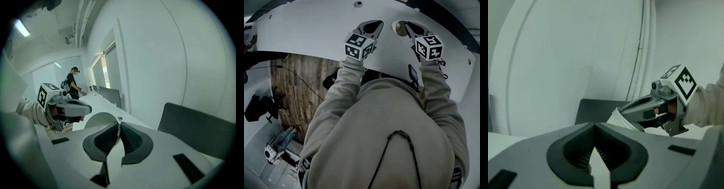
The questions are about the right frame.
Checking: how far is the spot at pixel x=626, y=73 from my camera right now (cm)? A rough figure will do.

Roughly 84 cm.

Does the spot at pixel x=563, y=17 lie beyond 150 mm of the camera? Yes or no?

Yes.

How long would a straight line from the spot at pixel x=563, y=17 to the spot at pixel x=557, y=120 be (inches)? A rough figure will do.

Roughly 25 in.

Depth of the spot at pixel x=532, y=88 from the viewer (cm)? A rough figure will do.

Roughly 34 cm.

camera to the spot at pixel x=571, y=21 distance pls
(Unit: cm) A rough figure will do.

Roughly 35 cm.

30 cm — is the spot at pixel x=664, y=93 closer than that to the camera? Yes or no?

Yes.

